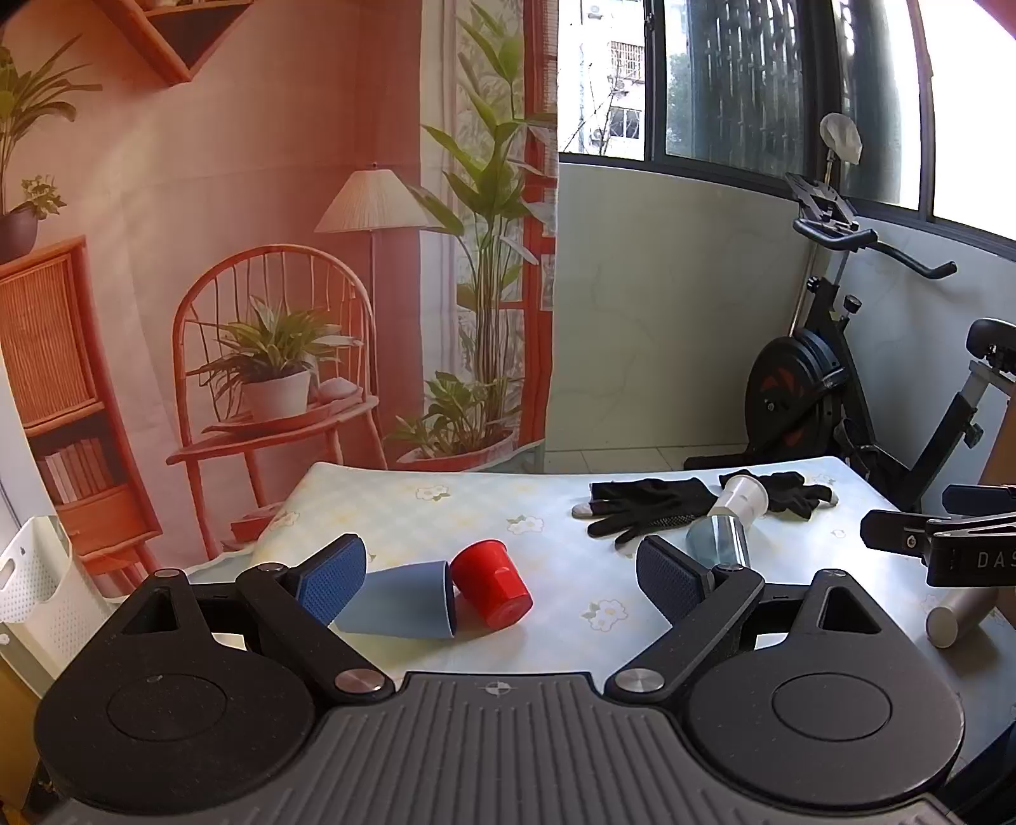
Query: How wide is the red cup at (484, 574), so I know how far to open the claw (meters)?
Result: roughly 0.054 m
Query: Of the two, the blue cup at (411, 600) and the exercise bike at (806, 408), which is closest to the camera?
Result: the blue cup
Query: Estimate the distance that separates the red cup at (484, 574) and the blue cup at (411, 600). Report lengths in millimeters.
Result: roughly 73 mm
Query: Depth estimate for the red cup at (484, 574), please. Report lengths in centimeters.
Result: roughly 41.7 cm
